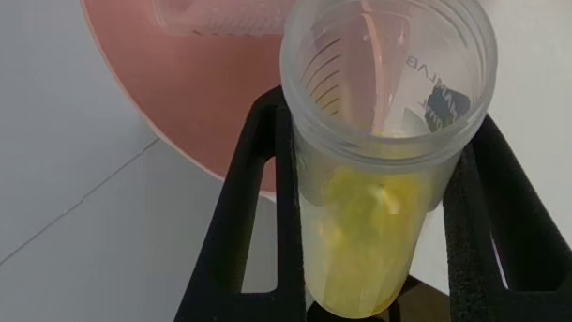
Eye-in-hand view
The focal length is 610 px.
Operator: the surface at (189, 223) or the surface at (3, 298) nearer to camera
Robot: The surface at (3, 298)
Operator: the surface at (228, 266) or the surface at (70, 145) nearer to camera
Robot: The surface at (228, 266)
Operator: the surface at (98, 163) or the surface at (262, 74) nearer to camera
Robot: The surface at (262, 74)
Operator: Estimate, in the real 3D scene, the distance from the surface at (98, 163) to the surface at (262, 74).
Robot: Approximately 16.9 centimeters
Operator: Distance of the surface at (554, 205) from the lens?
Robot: Approximately 28.0 centimeters
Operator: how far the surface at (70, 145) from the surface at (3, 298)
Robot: Approximately 10.3 centimeters
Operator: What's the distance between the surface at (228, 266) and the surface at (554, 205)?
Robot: Approximately 23.6 centimeters
